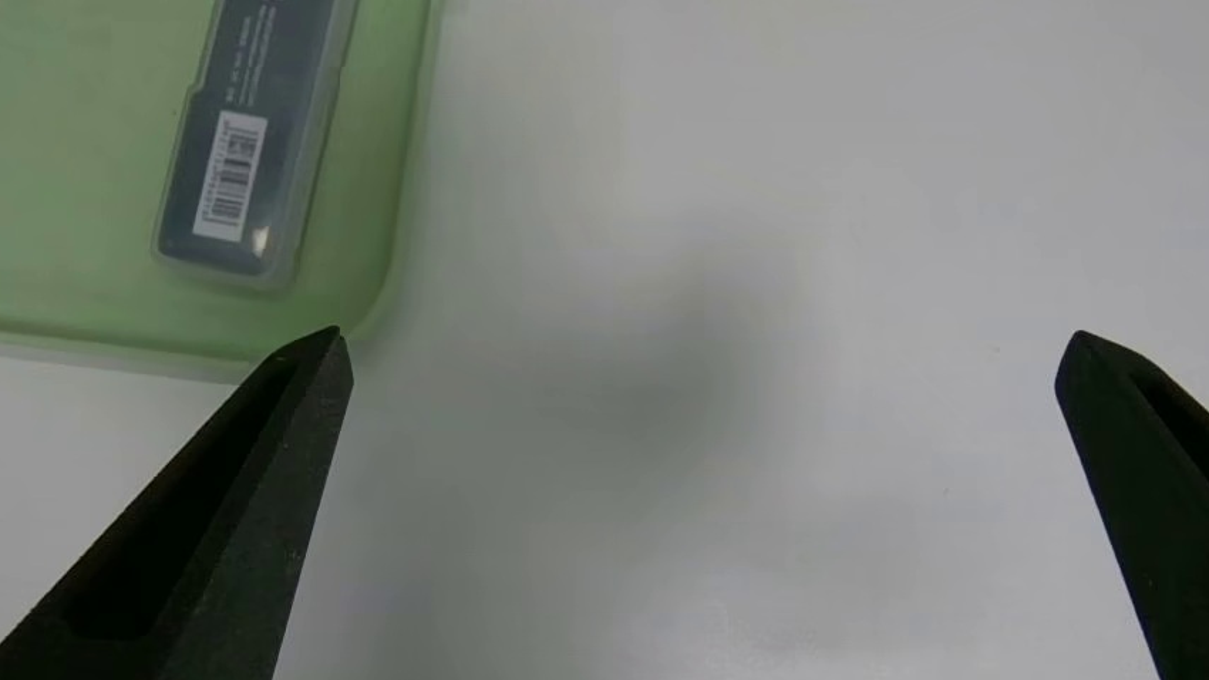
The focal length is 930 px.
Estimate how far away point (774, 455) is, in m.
0.25
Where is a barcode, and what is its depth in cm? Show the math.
Pixel: (231, 174)
Edges: (216, 237), (244, 114)
Size in the image = sqrt((244 - 216)**2 + (237 - 114)**2) = 126 px
Real size ~ 3.4 cm
Distance from the camera = focal length * real size / size in the image = 930 * 3.4 / 126 = 25.1 cm
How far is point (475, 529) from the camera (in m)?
0.25
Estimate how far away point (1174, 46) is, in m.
0.27
